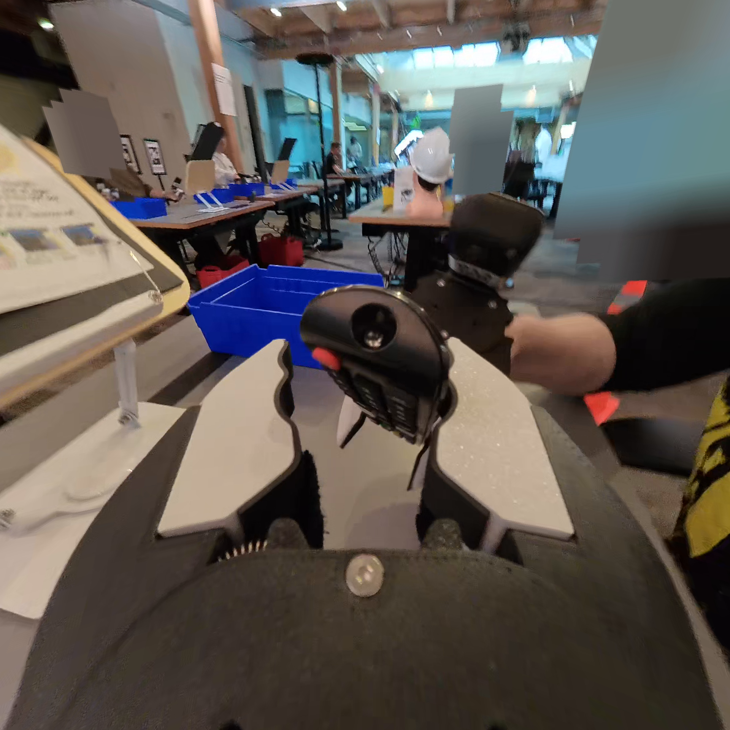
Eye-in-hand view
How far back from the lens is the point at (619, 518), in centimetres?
Looks like 6.1 cm.
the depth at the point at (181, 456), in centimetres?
The point at (181, 456) sits about 7.3 cm away.
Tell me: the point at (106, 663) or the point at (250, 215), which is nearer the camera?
the point at (106, 663)
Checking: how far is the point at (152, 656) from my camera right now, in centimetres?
Estimated at 4.1 cm.
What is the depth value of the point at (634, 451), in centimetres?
The camera is 37.0 cm from the point at (634, 451).
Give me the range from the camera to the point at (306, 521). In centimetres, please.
About 29.5 cm.
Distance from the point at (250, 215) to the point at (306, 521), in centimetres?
298.5 cm
